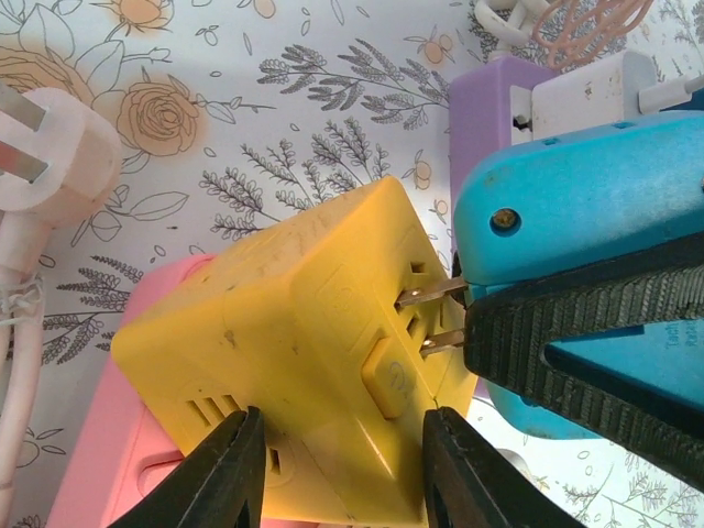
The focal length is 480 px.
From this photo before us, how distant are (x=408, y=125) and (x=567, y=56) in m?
0.097

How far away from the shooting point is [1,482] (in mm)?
132

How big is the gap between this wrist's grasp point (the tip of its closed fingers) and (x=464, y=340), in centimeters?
3.1

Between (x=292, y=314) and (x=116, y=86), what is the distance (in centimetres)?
12.2

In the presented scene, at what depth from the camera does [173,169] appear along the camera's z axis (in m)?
0.166

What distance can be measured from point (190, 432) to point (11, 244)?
2.81 inches

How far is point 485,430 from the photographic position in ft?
0.798

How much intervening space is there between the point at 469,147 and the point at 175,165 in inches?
5.31

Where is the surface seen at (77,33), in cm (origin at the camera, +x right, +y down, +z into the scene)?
(-9.0, -7.6, 15.1)

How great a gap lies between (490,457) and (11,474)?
5.50 inches

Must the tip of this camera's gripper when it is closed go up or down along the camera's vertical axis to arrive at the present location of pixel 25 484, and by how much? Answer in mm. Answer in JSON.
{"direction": "down", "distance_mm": 32}

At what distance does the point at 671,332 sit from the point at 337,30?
17.5 centimetres

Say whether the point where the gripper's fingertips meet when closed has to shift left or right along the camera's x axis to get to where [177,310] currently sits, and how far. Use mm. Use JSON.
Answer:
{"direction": "left", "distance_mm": 36}

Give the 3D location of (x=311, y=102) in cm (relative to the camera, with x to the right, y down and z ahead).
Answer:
(-1.7, -6.7, 19.7)

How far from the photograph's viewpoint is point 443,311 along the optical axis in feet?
0.381

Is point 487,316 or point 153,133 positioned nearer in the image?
point 487,316

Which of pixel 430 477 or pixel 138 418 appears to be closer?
pixel 430 477

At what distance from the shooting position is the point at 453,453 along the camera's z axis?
0.072 m

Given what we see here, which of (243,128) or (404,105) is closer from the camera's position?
(243,128)

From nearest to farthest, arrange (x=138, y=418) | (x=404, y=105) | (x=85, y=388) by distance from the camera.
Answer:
(x=138, y=418) < (x=85, y=388) < (x=404, y=105)

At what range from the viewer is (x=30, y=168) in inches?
4.58

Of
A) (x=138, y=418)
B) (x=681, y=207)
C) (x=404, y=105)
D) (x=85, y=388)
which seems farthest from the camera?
(x=404, y=105)

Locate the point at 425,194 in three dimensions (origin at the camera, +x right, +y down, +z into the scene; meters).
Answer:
(0.035, -0.033, 0.228)

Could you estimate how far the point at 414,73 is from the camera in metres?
0.228

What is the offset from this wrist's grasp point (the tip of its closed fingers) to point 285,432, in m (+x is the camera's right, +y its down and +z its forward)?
(-0.012, 0.000, 0.002)

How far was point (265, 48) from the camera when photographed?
18.7 cm

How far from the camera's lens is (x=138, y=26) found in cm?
16.1
